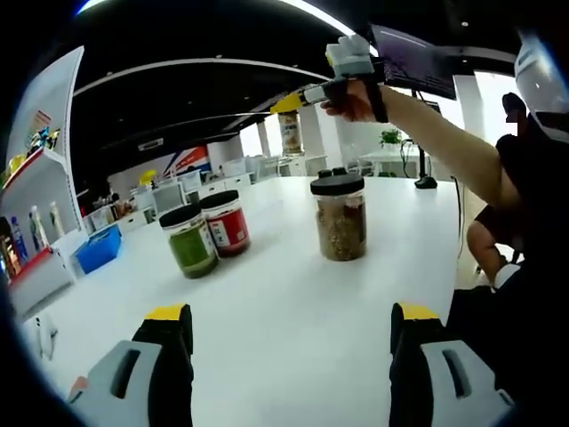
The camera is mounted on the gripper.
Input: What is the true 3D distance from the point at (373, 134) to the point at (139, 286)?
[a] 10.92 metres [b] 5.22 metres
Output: b
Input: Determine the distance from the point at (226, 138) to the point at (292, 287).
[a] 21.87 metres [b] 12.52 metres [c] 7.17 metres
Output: c
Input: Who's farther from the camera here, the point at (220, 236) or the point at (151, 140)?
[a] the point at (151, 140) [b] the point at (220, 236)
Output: a
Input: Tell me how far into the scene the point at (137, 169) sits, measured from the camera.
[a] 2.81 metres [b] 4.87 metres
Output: b
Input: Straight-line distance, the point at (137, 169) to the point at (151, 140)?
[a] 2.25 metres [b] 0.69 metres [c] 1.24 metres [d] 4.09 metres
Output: c
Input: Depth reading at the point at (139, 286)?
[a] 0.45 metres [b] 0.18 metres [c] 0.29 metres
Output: c
